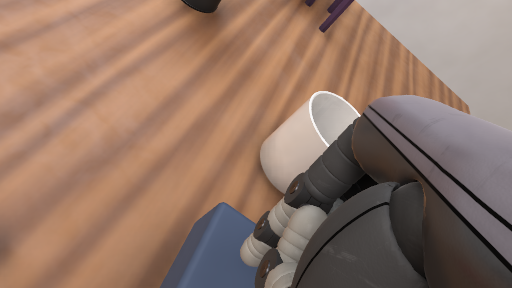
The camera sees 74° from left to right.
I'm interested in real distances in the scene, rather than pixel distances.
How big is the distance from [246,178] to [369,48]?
0.539 metres

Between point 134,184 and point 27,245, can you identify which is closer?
point 27,245

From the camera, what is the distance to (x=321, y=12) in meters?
0.716

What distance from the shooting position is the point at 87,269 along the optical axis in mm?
245

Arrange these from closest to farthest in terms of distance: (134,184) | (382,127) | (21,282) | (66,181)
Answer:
1. (382,127)
2. (21,282)
3. (66,181)
4. (134,184)

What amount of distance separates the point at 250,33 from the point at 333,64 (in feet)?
0.607

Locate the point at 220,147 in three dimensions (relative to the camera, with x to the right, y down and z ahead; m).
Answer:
(-0.039, 0.004, 0.373)

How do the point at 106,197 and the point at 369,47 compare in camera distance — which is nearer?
the point at 106,197

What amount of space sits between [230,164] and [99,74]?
0.524 ft

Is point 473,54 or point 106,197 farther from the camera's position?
point 473,54

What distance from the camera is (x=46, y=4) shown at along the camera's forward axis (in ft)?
1.118

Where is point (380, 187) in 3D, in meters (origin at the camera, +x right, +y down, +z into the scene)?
(0.029, 0.010, 0.079)

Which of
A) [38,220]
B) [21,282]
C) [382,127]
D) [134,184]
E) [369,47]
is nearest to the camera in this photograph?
[382,127]

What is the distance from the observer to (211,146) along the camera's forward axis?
1.204 ft

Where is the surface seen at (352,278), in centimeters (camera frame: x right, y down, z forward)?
(2.1, 2.9, 7.4)

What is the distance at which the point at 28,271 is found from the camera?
226mm

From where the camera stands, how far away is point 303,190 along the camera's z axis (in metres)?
0.138

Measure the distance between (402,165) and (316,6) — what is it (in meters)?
0.707

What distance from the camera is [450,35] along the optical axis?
4.041 ft

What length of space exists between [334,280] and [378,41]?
33.15 inches

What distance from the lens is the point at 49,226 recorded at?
0.246 metres

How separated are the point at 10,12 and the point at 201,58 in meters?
0.197

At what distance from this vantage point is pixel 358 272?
0.239 feet
